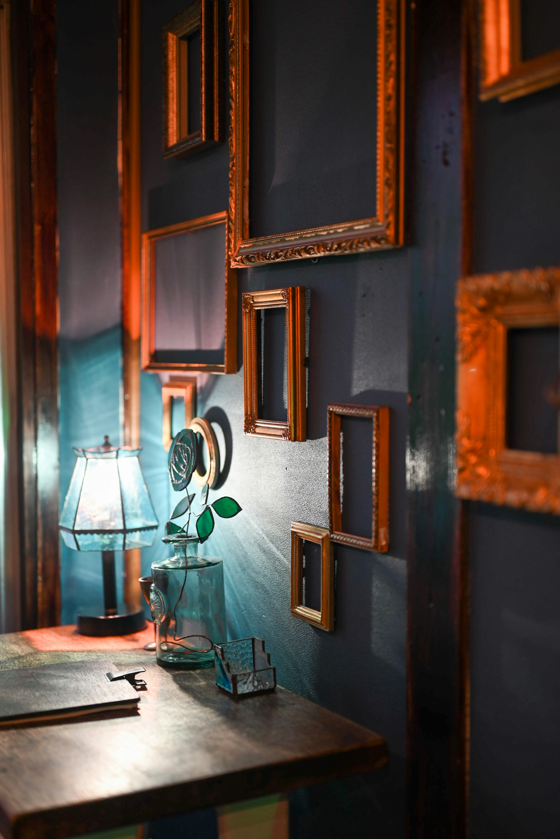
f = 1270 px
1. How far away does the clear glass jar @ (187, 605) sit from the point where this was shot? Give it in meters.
I'd estimate 2.102 meters.
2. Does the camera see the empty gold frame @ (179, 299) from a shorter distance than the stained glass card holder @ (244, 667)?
no
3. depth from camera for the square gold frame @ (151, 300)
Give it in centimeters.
I'd estimate 249.5 centimeters.
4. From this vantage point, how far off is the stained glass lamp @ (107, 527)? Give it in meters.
It's 2.318 meters away.
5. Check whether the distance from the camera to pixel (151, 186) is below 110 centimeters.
no
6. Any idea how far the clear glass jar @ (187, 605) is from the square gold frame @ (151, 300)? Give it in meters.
Looks like 0.675 meters.
